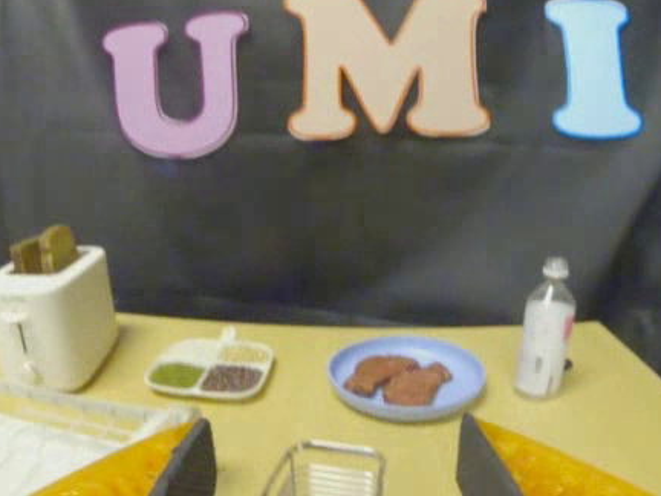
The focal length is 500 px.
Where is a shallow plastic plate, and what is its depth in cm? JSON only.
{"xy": [424, 349], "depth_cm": 69.7}
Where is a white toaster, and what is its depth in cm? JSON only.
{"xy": [51, 308], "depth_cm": 53.7}
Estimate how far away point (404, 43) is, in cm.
82.5
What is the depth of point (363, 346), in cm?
69.9
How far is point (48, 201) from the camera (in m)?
0.93
